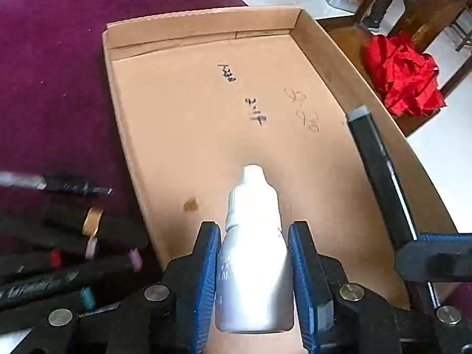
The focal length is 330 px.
Let's figure out how wide the small white dropper bottle is.

2.3 cm.

Find the real distance, not the image one, between the shallow cardboard tray at pixel column 216, row 116 and the marker at pixel column 379, row 169.

15.5 cm.

When you look at this photo, can you tell me which of the two, the marker or the dark red tablecloth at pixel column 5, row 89, is positioned farther away from the camera that took it?

The dark red tablecloth.

